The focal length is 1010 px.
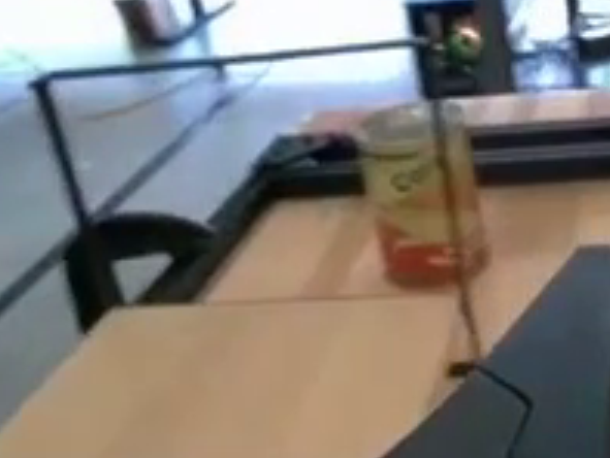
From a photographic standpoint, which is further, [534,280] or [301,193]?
[301,193]

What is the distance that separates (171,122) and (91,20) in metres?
1.033

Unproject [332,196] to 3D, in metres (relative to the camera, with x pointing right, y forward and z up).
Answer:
(0.023, 0.765, 0.025)

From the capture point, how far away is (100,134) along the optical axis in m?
3.496

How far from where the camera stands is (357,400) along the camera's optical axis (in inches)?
17.92

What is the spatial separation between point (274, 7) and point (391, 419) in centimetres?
360.3

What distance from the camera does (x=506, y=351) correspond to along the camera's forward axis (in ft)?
0.254

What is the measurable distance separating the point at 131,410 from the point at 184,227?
0.699 ft

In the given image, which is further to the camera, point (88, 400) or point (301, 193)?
point (301, 193)

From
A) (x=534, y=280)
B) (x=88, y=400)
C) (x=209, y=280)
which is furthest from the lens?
(x=209, y=280)

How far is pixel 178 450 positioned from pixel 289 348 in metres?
0.077

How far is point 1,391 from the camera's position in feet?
7.385

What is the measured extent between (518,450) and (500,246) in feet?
1.944

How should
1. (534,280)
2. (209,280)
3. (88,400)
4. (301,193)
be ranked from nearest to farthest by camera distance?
1. (88,400)
2. (534,280)
3. (209,280)
4. (301,193)

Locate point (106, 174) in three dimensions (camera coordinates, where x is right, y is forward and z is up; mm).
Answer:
(-568, 3168, 170)

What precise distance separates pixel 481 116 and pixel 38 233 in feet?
7.515

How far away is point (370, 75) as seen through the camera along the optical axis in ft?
11.595

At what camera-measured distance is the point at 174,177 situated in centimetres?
304.7

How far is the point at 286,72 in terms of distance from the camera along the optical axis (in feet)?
12.328

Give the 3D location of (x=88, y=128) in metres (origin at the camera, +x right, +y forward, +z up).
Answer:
(-0.708, 3.591, 0.349)

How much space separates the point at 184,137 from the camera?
3.193 m

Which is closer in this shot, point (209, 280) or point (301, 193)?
point (209, 280)

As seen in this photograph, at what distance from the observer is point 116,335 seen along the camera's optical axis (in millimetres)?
559
